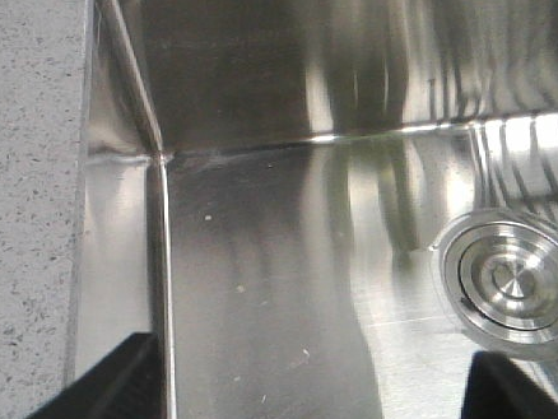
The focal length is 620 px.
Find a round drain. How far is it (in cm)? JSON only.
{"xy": [516, 285], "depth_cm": 50.3}
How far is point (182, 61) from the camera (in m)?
0.468
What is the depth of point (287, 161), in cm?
55.3
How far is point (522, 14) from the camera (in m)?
0.495
